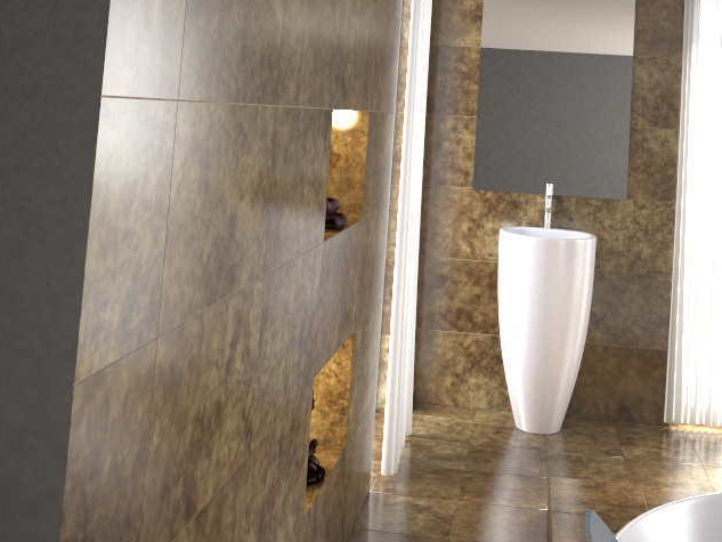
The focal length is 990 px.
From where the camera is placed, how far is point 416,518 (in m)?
3.82

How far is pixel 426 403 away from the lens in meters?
5.20

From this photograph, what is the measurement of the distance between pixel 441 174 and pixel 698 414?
1679 millimetres

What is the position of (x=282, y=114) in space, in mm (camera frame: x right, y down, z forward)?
(-173, -335, 2151)

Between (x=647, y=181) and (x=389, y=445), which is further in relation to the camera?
(x=647, y=181)

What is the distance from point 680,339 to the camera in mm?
4877

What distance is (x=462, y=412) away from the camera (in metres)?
5.08

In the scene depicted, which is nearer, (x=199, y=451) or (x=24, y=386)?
(x=24, y=386)

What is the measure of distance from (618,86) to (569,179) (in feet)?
1.74

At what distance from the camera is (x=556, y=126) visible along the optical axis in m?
4.88

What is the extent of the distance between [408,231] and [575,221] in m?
1.19

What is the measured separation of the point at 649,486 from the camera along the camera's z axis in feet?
12.6

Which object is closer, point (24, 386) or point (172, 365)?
point (24, 386)

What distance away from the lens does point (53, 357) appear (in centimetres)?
132

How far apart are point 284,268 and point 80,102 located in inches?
43.0

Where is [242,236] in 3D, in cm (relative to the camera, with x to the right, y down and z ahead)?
(-23, -7, 196)

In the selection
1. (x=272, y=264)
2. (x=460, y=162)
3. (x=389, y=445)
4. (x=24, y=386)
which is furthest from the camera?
(x=460, y=162)

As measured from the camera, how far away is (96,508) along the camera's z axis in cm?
145

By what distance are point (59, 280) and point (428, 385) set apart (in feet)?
13.1

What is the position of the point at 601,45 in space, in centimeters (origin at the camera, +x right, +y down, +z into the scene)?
(120, -110, 478)

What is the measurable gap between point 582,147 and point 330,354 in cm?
237

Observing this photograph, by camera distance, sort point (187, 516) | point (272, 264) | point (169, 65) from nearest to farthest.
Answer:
1. point (169, 65)
2. point (187, 516)
3. point (272, 264)

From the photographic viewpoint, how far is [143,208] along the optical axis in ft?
4.78
